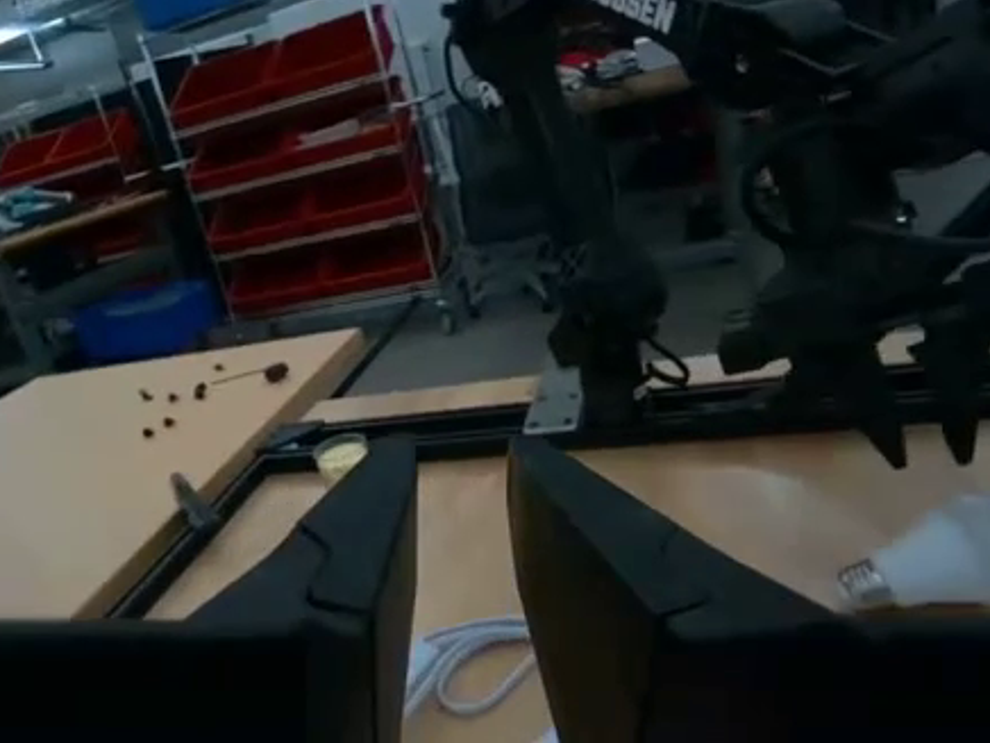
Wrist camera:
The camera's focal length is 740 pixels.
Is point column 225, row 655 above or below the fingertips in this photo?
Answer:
Below.
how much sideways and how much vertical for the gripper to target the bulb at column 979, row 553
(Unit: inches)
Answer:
Right: 11.4 inches; down: 7.0 inches.
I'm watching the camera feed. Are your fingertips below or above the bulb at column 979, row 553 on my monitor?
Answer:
Above.
